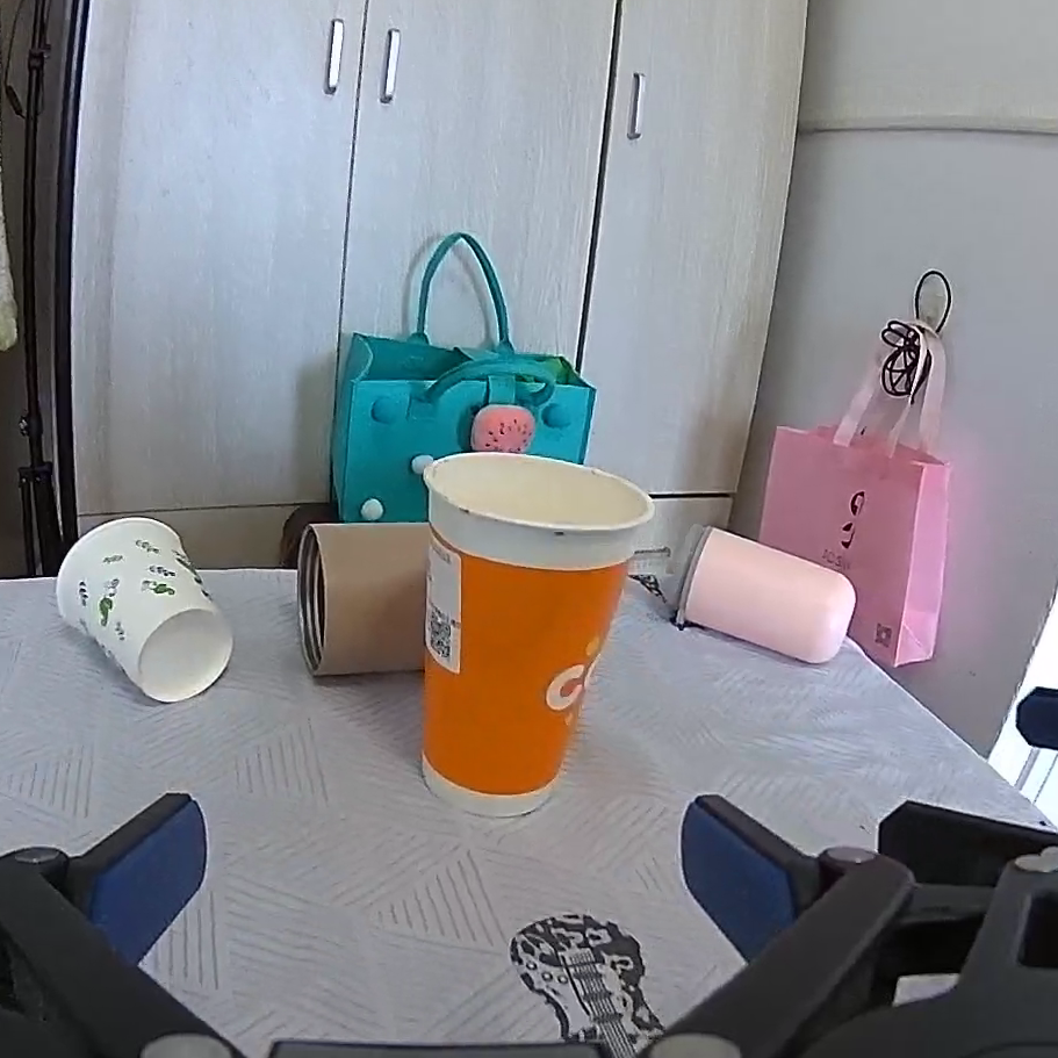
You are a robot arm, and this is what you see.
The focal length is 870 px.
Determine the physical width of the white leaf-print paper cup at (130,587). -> 5.8 cm
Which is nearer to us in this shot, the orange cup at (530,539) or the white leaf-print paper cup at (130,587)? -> the orange cup
